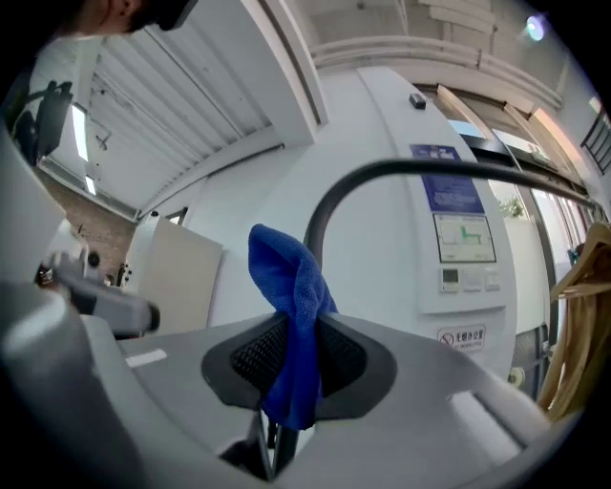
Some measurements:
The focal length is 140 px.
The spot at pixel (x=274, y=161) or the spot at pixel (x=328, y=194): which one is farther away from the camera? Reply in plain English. As for the spot at pixel (x=274, y=161) and the spot at pixel (x=328, y=194), the farther away is the spot at pixel (x=274, y=161).
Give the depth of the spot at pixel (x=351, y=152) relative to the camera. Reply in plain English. The z-distance from the camera to the spot at pixel (x=351, y=152) is 0.784 m.
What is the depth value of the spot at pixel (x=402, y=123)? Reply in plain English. From the lens, the spot at pixel (x=402, y=123) is about 0.707 m away.
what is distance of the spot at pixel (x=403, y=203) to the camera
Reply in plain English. The camera's distance to the spot at pixel (x=403, y=203) comes out to 0.582 m.
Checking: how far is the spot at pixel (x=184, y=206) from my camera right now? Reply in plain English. The photo places the spot at pixel (x=184, y=206) at a depth of 2.002 m.
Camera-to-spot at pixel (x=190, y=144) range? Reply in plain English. The camera sees the spot at pixel (x=190, y=144) at a depth of 1.216 m.
